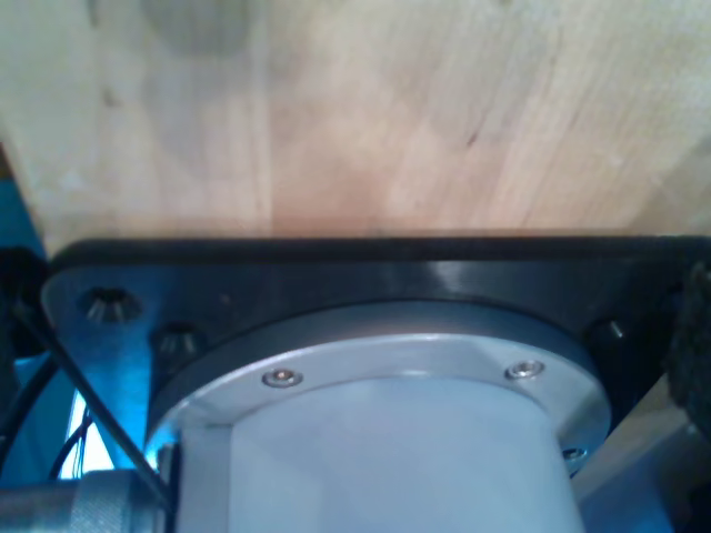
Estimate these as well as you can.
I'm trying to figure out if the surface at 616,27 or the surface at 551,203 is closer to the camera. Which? surface at 616,27
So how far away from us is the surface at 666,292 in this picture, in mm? 146
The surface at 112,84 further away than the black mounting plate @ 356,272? no
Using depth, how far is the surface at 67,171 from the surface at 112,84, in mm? 20
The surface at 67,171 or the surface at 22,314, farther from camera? surface at 22,314
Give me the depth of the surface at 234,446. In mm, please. 147
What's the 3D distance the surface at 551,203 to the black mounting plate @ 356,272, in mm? 39
